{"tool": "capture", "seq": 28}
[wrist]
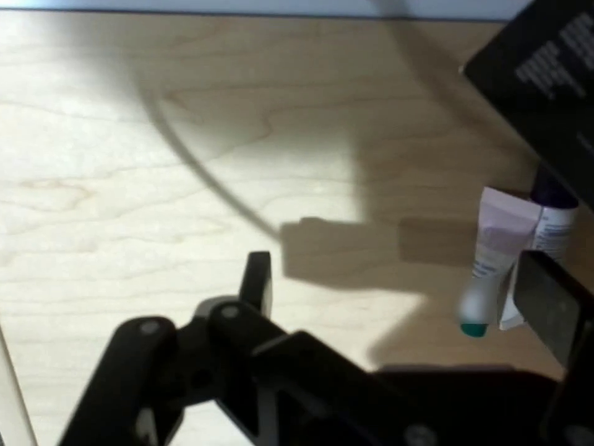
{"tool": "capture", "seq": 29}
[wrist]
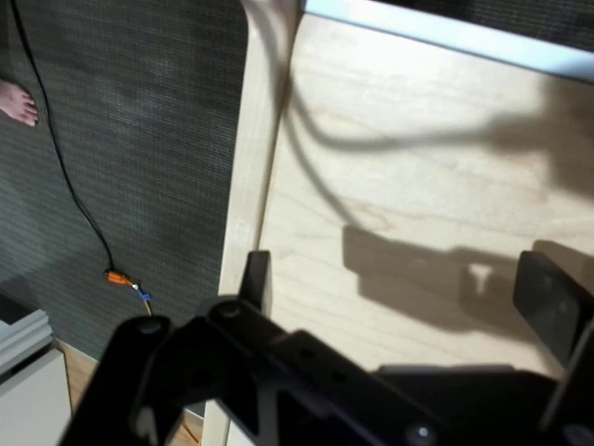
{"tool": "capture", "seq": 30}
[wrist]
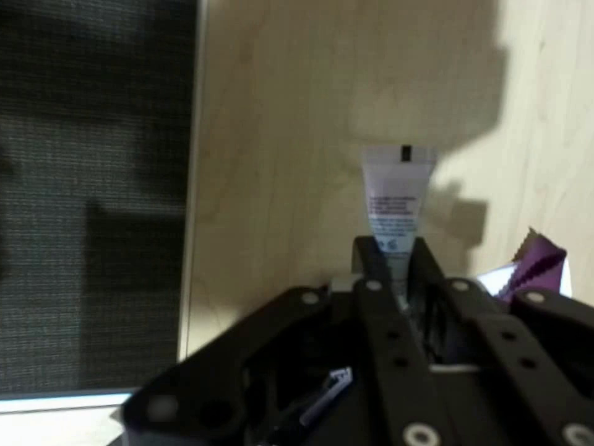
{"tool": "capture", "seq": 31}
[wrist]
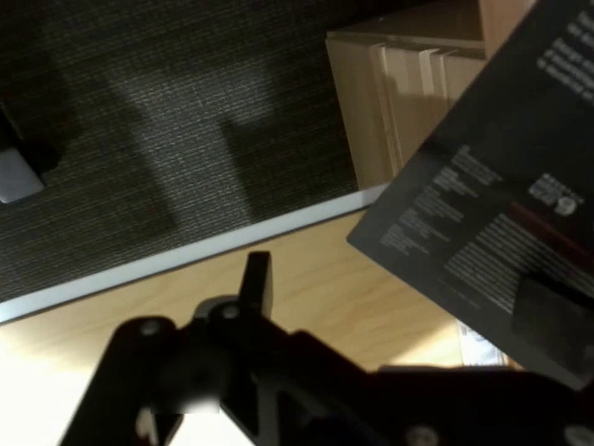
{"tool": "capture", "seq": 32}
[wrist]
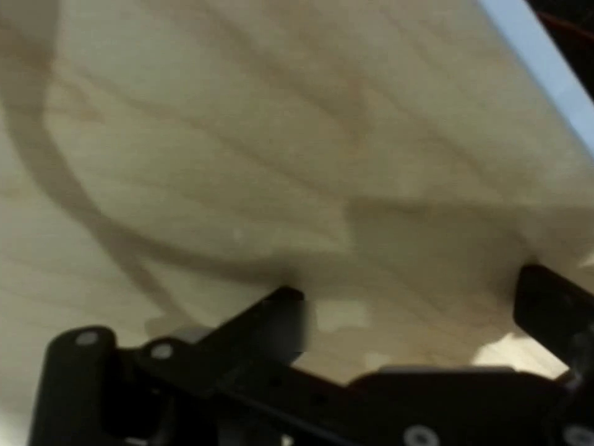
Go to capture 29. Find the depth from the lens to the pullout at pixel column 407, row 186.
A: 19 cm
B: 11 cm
A: 19 cm

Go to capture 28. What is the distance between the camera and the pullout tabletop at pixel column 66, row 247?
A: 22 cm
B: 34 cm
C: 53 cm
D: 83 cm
A: 22 cm

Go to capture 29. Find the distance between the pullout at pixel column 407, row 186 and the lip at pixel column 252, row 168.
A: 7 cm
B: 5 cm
A: 7 cm

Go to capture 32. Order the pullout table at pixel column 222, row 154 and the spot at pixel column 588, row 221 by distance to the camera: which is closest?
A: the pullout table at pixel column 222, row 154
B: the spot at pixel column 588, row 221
A: the pullout table at pixel column 222, row 154

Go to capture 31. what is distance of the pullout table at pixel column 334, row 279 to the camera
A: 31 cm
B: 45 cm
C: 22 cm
C: 22 cm

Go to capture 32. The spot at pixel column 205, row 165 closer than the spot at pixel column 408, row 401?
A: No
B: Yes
A: No

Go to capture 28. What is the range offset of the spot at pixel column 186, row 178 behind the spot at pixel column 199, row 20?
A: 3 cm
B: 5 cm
A: 3 cm

